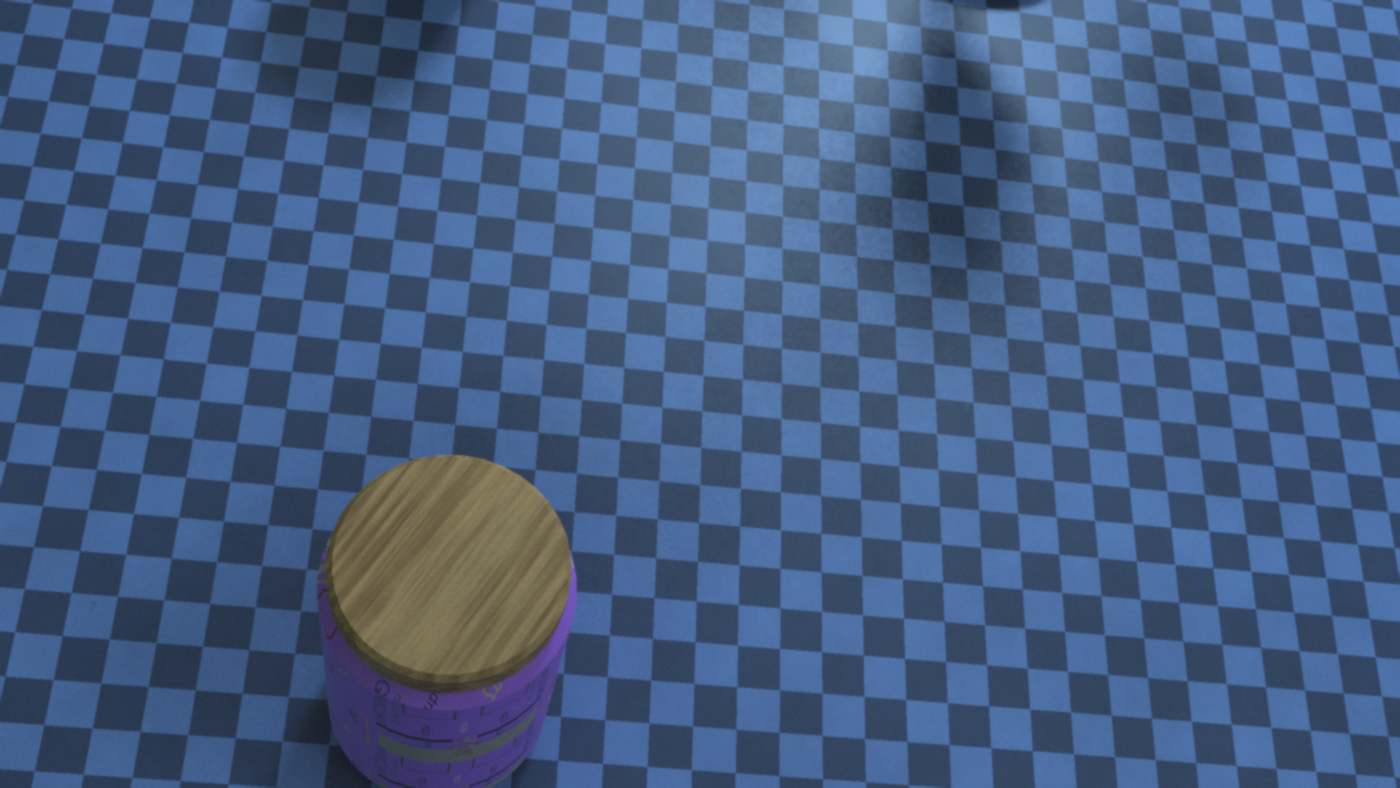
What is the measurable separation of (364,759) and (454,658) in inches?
4.66

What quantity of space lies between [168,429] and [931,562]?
12.68 inches

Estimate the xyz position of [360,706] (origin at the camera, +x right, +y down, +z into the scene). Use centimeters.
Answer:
(-11.3, 10.4, 57.3)

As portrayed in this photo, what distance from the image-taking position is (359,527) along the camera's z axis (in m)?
0.549

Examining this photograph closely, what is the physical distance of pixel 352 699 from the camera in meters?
0.574

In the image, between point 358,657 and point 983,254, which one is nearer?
point 358,657

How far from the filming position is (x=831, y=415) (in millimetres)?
760

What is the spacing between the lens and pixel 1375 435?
2.626ft

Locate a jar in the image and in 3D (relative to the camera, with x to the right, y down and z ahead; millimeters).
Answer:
(443, 622), at (-80, 71, 539)

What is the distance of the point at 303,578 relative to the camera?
68.8cm

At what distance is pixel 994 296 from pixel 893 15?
165mm

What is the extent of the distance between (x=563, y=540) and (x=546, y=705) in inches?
3.81

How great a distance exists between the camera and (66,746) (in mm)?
644

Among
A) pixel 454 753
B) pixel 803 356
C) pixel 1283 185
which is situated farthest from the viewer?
pixel 1283 185

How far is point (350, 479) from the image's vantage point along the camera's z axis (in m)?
0.710

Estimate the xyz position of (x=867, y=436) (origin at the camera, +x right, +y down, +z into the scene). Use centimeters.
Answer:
(7.3, 1.9, 75.8)

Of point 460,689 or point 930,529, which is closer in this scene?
point 460,689

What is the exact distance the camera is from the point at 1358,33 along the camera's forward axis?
914mm
